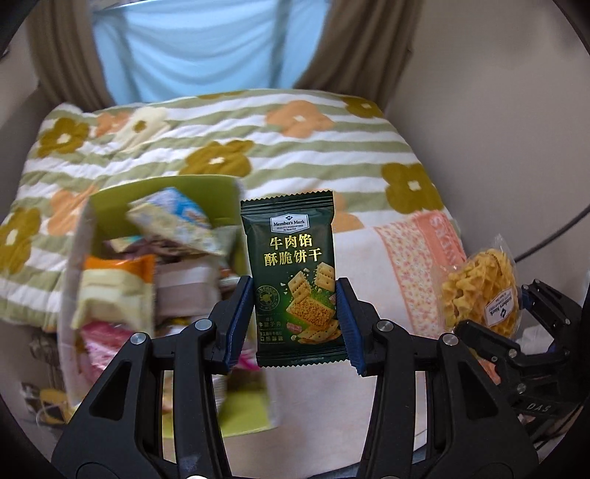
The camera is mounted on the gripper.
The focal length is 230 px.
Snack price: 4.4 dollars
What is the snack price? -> 4.4 dollars
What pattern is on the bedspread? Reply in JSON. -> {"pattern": "flowers and stripes"}
The dark green cracker packet seen at x=293, y=280 or the bed seen at x=258, y=147: which one is nearer the camera? -> the dark green cracker packet
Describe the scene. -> A black two-fingered gripper holds up a dark green packet in front of a bed with a striped, flowery cover. A green container full of packaged items is on the left, and a second gripper on the right is by a clear bag of curly yellow pieces. Brown curtains and a light blue cloth hang at the back.
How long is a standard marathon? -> About 42.2 kilometres
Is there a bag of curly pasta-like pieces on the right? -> Yes, there is.
